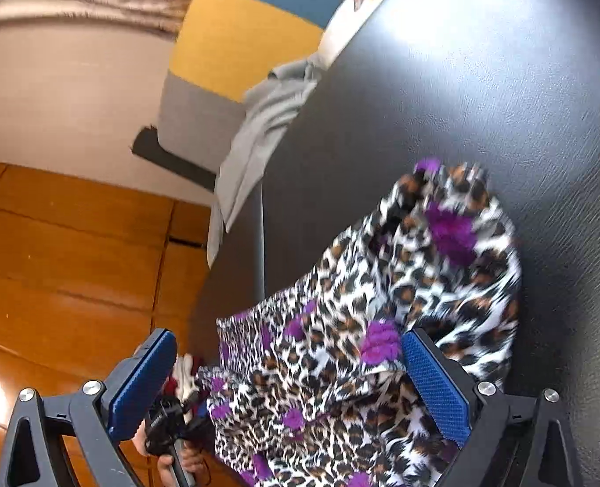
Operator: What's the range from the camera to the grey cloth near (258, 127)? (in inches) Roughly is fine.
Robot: 28 inches, roughly.
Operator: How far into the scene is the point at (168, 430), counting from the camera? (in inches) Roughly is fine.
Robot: 13 inches.
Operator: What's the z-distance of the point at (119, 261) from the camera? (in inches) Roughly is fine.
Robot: Estimated at 46 inches.
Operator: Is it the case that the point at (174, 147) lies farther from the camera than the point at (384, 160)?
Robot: Yes.
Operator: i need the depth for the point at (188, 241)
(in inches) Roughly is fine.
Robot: I'd say 56 inches.
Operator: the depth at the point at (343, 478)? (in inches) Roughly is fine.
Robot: Roughly 5 inches from the viewpoint.
